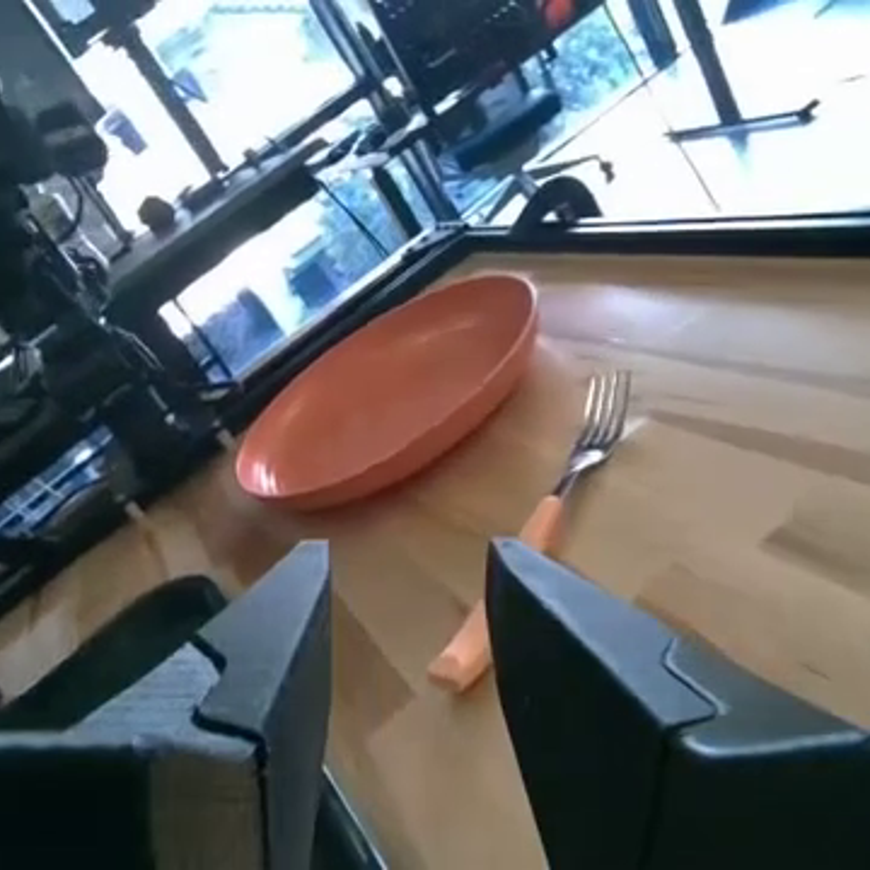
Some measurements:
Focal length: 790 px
Prompt: Along the direction of approach, how far does the fork lie ahead of the tips (metres)?
Response: 0.169 m.

Prompt: Homework: in the wrist camera image, how far above or below the gripper axis is the fork (metres)?
Response: Down by 0.143 m.

Prompt: Left/right offset of the fork with respect to the end effector (metres)?
Response: Right by 0.036 m.

